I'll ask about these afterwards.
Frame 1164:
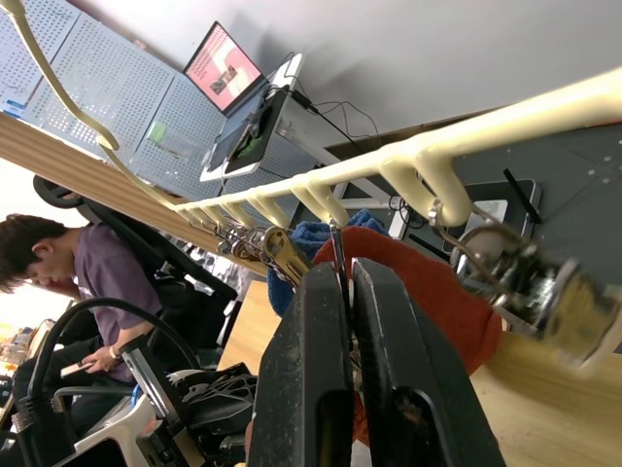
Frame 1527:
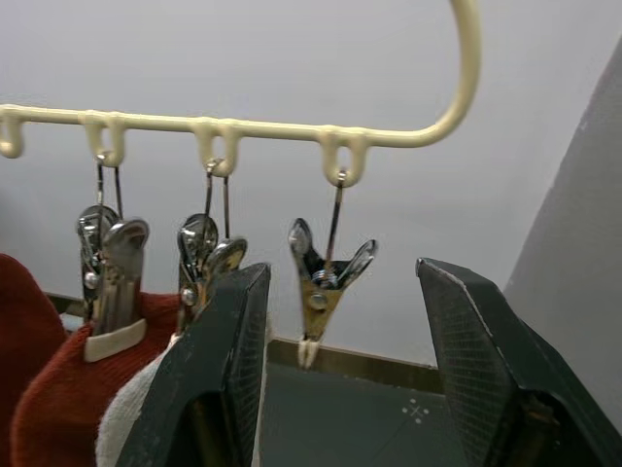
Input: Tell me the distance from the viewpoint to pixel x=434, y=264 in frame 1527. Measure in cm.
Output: about 10.1 centimeters
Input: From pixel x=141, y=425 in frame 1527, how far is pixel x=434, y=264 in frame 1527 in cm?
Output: about 7.6 centimeters
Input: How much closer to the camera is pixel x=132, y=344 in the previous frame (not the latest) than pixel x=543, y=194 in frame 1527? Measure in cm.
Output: 57.8 centimeters
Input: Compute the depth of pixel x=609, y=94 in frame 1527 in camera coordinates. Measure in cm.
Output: about 65.4 centimeters
